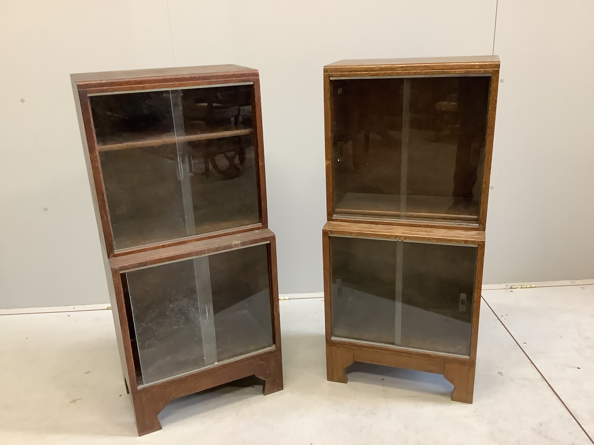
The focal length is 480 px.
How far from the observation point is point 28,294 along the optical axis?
2.67 metres

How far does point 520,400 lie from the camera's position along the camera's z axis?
6.12 ft

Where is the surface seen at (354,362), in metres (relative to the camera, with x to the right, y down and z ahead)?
(0.26, 0.63, 2.16)

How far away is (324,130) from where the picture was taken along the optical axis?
1854 millimetres

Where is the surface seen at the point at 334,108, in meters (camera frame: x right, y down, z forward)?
(0.14, -0.43, 1.81)

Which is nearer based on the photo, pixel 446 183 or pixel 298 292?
pixel 446 183

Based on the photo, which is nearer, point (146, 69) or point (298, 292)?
point (146, 69)

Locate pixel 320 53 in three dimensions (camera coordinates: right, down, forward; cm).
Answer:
(11, -83, 234)

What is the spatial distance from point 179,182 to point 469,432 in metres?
1.40

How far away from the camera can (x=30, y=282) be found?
264 cm

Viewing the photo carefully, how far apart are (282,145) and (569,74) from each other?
148 centimetres

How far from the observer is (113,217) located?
5.64 ft

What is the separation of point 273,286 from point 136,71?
3.19ft

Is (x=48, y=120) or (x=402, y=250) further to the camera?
(x=48, y=120)

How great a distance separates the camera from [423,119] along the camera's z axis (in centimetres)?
181

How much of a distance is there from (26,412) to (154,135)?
1.23 m

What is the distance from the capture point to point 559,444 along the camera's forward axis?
165cm

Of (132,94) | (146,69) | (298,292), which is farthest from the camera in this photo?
(298,292)

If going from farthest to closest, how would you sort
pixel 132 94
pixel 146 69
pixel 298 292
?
1. pixel 298 292
2. pixel 146 69
3. pixel 132 94

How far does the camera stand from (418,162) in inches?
74.8

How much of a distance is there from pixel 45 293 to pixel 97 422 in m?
1.10

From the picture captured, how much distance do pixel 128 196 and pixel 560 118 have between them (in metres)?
2.14

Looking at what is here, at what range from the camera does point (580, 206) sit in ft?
8.57
